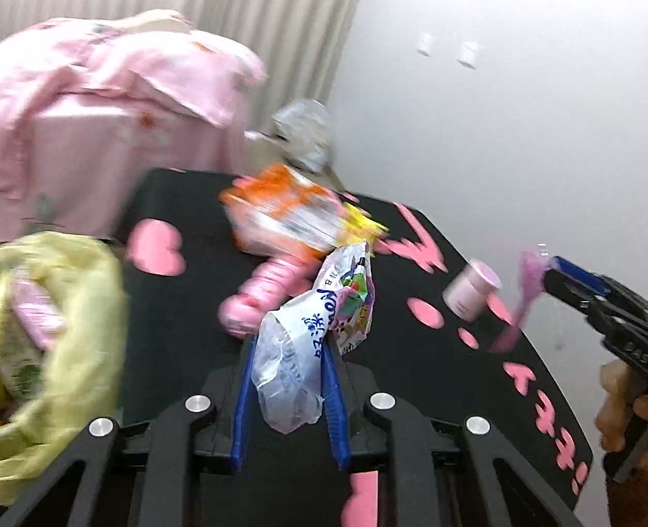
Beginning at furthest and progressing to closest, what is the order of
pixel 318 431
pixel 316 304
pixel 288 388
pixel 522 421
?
pixel 522 421, pixel 318 431, pixel 316 304, pixel 288 388

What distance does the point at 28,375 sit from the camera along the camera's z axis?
0.526 feet

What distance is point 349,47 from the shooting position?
1.76 m

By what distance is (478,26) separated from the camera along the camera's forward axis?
789 millimetres

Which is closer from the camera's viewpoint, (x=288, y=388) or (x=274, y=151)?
(x=288, y=388)

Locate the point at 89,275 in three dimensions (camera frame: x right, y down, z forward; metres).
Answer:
(-0.212, 0.010, 0.231)

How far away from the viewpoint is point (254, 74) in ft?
1.86

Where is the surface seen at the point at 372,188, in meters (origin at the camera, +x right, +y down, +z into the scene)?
(0.242, -0.366, 1.519)

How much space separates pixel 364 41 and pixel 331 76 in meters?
0.50

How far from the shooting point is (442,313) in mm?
385

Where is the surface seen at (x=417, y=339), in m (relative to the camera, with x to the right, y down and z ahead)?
(0.103, 0.081, 0.327)

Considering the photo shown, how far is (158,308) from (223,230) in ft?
0.46

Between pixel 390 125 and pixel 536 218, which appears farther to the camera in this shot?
pixel 390 125

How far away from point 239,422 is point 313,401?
0.107 feet

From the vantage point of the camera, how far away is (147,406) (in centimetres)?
16.4

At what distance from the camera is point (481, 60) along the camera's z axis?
821 millimetres

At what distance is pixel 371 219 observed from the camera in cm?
51.5

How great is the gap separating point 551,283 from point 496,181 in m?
0.79

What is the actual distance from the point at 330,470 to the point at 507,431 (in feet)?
0.70

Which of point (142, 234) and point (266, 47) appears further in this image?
point (266, 47)

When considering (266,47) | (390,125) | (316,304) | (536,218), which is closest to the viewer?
(316,304)

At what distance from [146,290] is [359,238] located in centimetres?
27.6

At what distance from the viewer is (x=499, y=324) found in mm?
425
